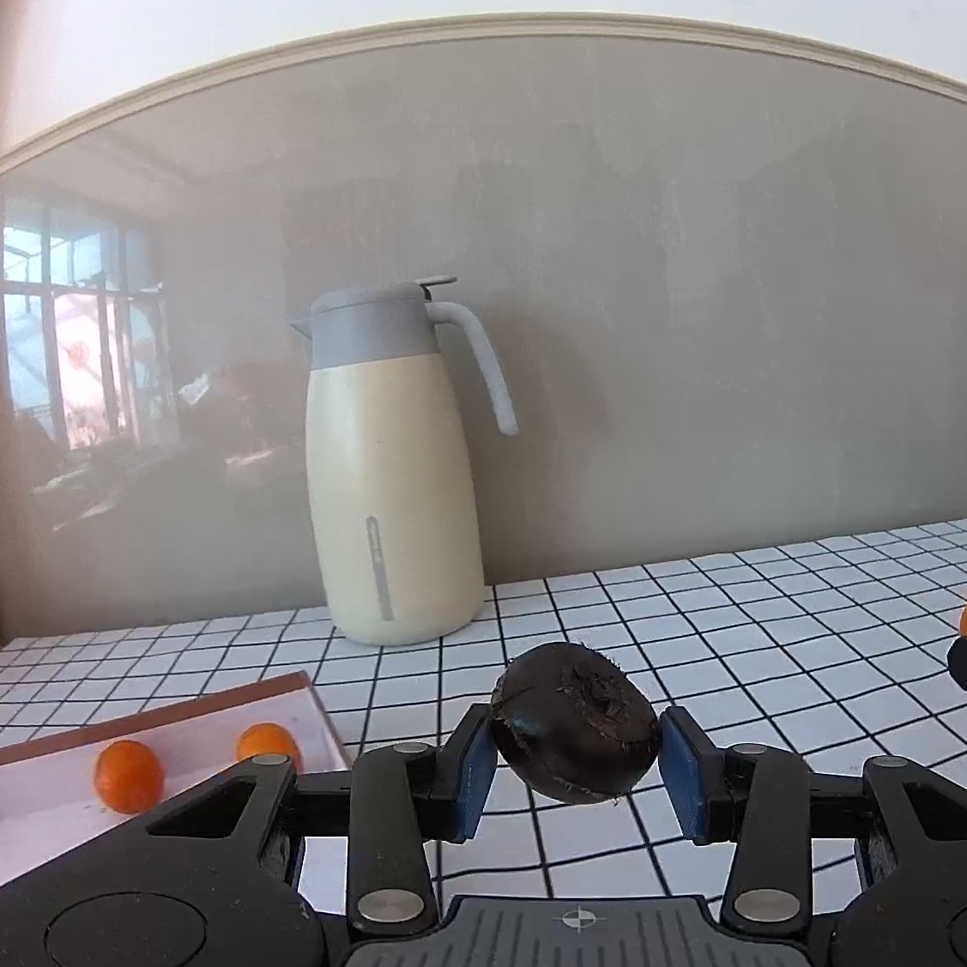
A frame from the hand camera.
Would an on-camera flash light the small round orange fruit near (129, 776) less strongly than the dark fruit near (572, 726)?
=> yes
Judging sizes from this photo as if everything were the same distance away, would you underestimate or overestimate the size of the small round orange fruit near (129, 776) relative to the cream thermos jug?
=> overestimate
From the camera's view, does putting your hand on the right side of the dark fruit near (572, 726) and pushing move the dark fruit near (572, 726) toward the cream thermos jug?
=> yes
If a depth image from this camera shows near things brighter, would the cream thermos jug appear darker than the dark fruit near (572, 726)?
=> yes
